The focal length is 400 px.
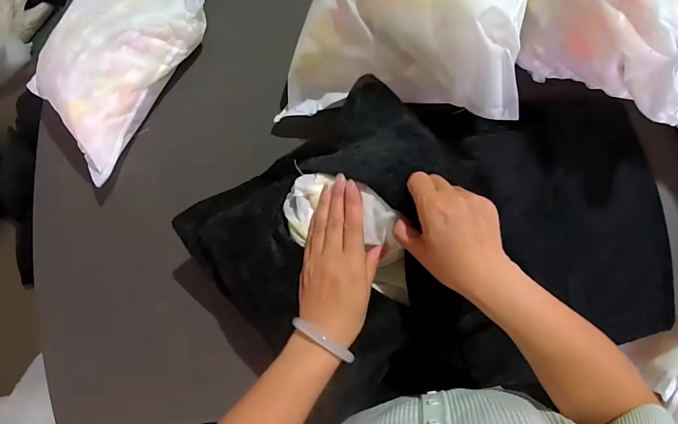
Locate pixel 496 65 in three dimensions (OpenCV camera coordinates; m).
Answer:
(0.183, -0.179, 0.430)

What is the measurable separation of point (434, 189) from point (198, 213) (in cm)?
29.3

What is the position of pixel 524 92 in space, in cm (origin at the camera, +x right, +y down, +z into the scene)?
(28.2, -19.5, 55.8)

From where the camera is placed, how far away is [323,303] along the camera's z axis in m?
0.366

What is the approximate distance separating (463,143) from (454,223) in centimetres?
23.6

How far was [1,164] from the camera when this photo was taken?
48.49 inches

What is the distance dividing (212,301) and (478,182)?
395 millimetres

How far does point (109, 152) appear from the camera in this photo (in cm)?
61.5

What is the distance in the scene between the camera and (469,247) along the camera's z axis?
0.327m

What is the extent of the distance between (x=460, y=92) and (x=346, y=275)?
0.276 meters

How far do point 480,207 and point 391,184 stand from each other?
0.281ft

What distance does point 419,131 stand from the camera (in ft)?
1.459

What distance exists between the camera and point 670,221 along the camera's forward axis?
1.528ft

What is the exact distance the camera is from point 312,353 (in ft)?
1.165

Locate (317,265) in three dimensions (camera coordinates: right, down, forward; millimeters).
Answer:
(-20, 50, 378)

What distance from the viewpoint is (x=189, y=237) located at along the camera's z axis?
49.2cm

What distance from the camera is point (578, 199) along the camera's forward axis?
1.630ft
